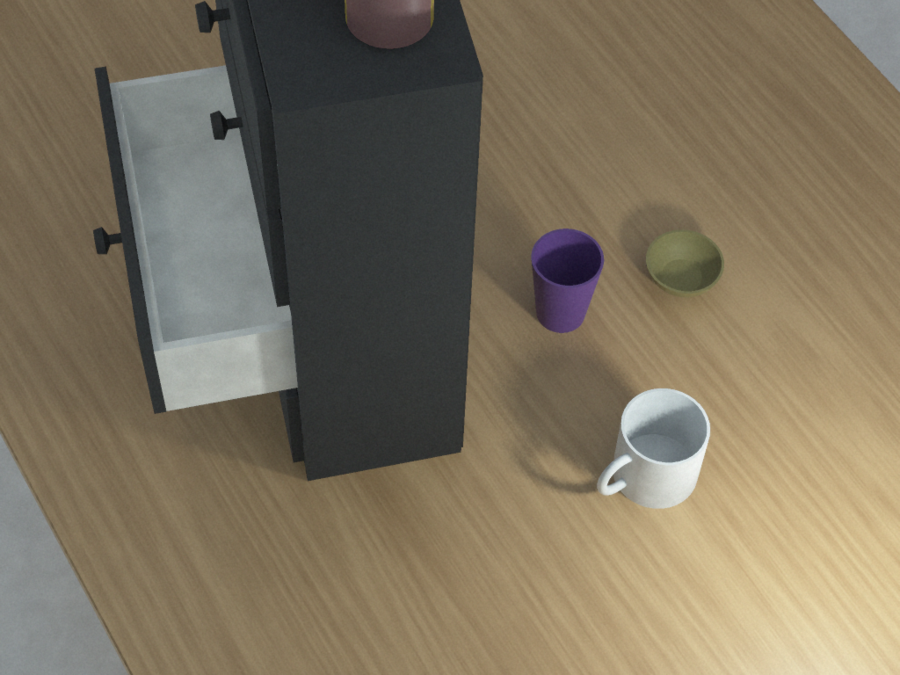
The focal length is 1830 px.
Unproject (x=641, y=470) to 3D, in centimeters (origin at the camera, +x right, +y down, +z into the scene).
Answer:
(19.4, 13.5, 185.3)

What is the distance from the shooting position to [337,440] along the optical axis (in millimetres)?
1860

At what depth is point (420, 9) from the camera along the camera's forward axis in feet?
4.68

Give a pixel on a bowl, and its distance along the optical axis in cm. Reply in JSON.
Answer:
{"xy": [685, 263], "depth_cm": 207.5}

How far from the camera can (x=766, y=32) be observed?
89.61 inches

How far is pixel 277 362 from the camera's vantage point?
5.740 ft

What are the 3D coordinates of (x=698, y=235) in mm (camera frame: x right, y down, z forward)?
(280, -116, 2063)

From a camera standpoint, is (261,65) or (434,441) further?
(434,441)

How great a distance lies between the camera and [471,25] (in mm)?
2271

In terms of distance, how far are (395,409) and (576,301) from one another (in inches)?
10.01

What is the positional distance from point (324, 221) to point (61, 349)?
564 millimetres

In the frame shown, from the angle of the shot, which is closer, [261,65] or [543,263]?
[261,65]

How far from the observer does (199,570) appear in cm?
185.7

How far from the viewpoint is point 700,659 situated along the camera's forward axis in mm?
1815

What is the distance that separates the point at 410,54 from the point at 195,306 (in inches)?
19.13

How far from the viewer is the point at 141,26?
2259 millimetres

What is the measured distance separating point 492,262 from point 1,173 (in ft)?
1.91

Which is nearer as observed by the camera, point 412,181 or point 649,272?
point 412,181
